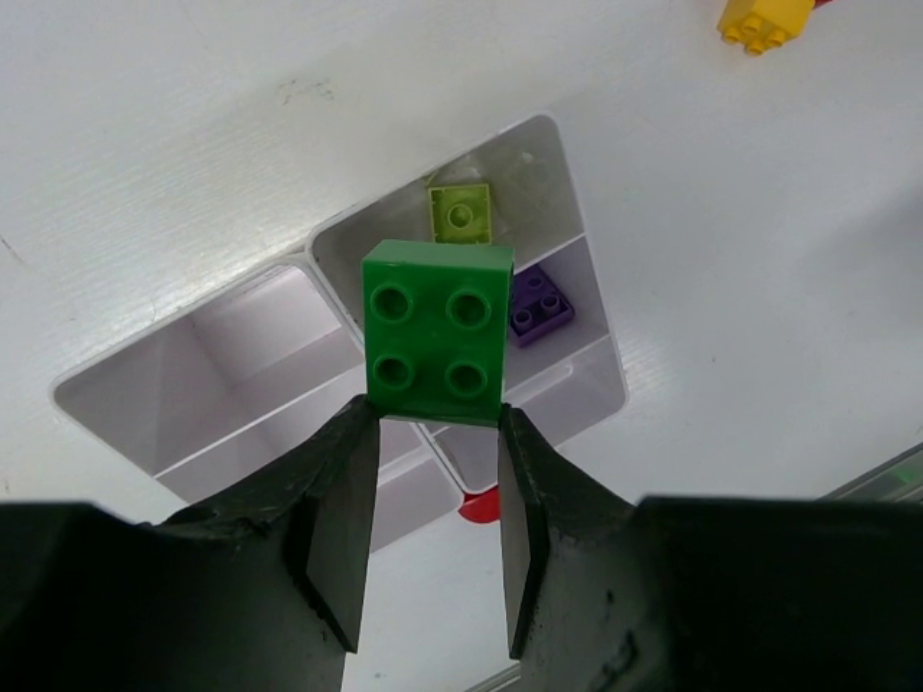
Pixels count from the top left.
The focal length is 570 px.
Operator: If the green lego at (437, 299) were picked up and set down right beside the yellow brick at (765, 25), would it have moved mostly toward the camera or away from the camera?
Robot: away from the camera
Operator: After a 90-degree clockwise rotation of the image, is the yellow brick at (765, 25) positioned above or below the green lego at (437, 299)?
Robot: below
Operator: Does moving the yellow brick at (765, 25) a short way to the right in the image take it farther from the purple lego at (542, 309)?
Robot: yes
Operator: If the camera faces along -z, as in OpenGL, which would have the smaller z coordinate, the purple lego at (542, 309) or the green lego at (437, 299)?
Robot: the purple lego
